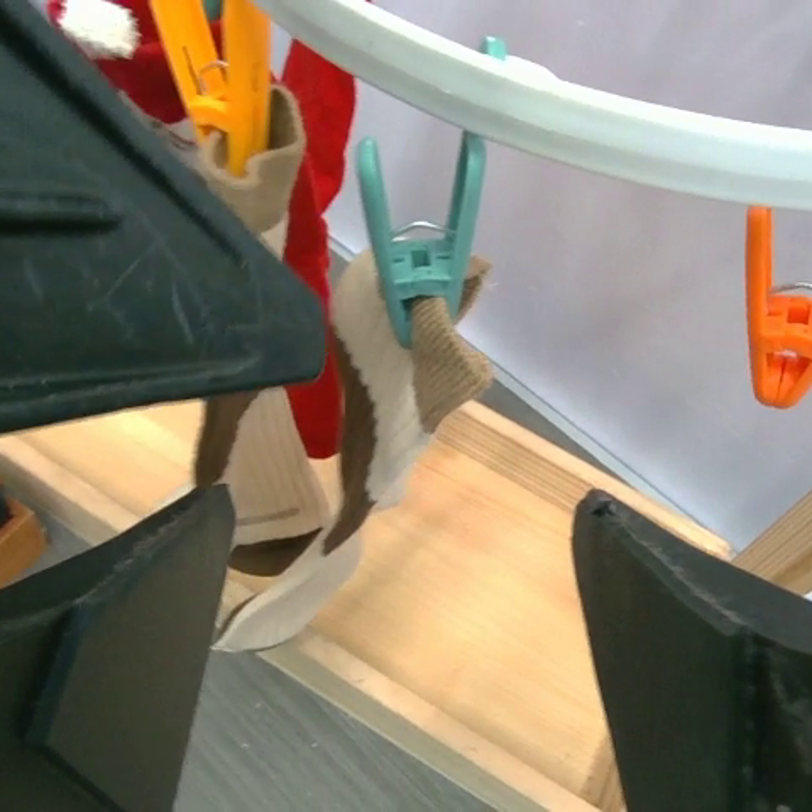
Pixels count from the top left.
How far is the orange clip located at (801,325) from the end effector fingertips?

That's about 10.7 cm.

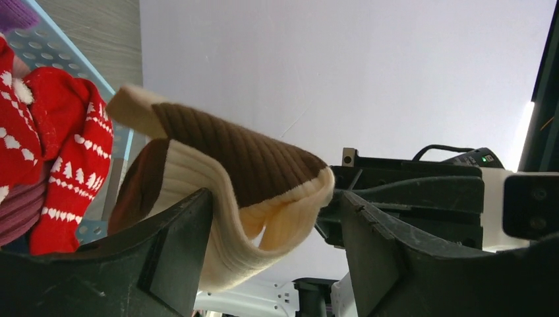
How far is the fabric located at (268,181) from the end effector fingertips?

That's about 1.3 cm.

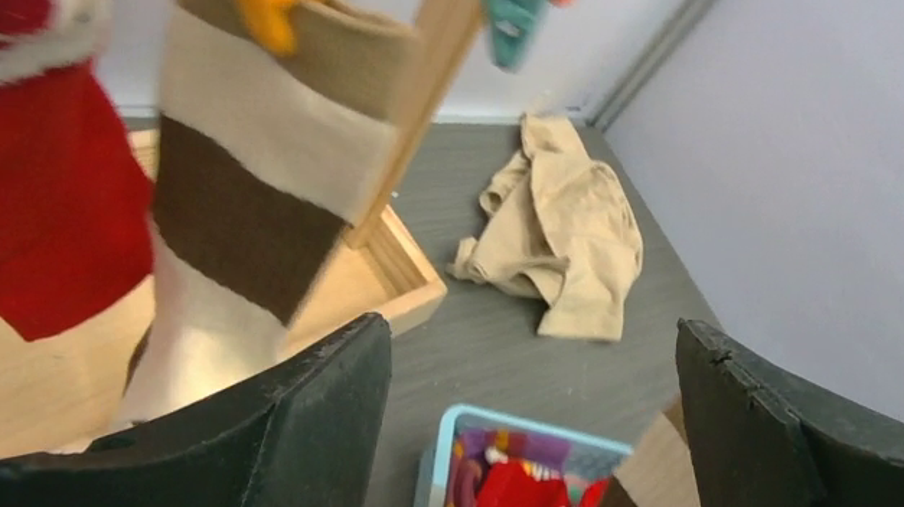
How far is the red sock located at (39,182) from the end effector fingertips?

That's about 18.6 cm.

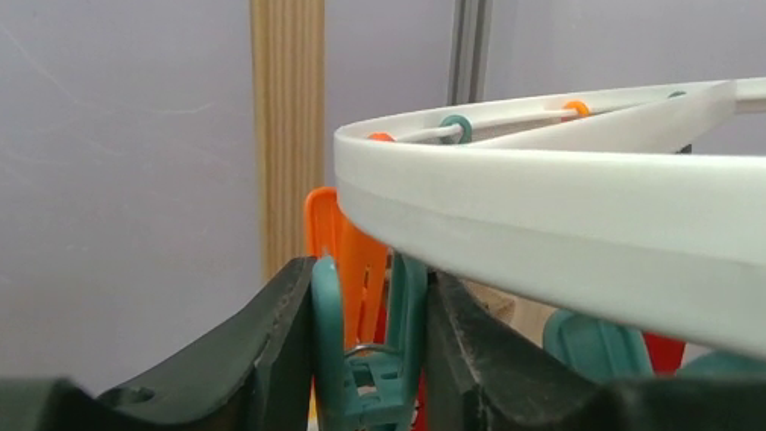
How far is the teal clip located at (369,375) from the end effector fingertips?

That's about 2.6 cm.

